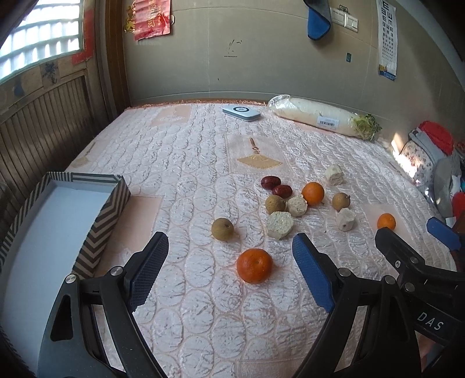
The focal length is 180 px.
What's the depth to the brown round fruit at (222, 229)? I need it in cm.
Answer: Approx. 17.8 centimeters
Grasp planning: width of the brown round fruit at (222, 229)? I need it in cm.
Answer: Approx. 2.4 centimeters
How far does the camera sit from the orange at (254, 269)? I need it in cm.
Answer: Approx. 14.3 centimeters
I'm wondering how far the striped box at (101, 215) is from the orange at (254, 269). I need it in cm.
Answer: Approx. 17.2 centimeters
